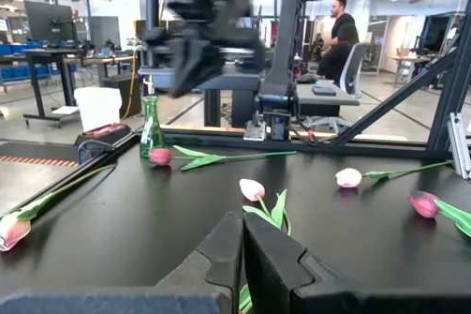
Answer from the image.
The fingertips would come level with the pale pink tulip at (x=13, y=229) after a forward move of 9.0 inches.
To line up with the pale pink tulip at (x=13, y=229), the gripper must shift left.
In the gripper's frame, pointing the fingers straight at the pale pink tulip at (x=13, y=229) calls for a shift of 10.3 inches left and 5.5 inches down.
